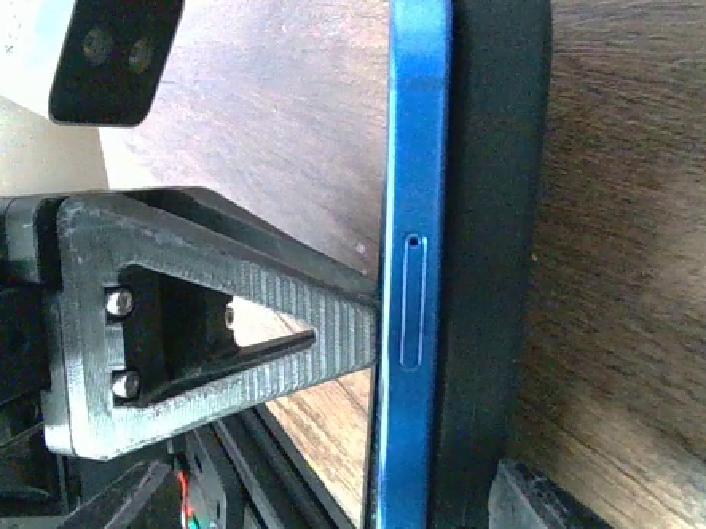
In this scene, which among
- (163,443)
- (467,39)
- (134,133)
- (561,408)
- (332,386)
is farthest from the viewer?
(134,133)

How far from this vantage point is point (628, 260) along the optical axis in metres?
0.11

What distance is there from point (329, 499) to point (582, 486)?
0.13m

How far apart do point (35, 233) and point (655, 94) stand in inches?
5.08

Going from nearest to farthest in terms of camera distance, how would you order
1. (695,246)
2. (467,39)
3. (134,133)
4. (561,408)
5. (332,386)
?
1. (467,39)
2. (695,246)
3. (561,408)
4. (332,386)
5. (134,133)

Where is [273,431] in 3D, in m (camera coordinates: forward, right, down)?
(0.267, -0.035, 0.072)

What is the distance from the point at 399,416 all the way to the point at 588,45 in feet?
0.25

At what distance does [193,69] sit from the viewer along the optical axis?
32.9 centimetres

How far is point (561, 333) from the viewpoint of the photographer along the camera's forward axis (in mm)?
124

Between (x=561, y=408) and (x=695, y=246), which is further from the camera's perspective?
(x=561, y=408)

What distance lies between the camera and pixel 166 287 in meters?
0.18

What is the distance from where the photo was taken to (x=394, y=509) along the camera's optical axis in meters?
0.09

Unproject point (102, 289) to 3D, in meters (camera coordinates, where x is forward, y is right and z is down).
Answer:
(0.147, -0.060, 0.006)

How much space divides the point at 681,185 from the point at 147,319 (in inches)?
4.82

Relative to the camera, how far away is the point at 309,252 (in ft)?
0.57

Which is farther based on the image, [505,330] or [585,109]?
[585,109]

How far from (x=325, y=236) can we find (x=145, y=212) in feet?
0.24

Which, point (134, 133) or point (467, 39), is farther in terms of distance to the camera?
point (134, 133)

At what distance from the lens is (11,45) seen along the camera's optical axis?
5.76 inches

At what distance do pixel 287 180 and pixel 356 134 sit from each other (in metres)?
0.05

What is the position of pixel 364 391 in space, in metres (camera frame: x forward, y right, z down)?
(0.192, 0.003, 0.039)

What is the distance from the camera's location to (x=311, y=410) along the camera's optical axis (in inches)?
8.96

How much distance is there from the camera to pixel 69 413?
15.5 cm
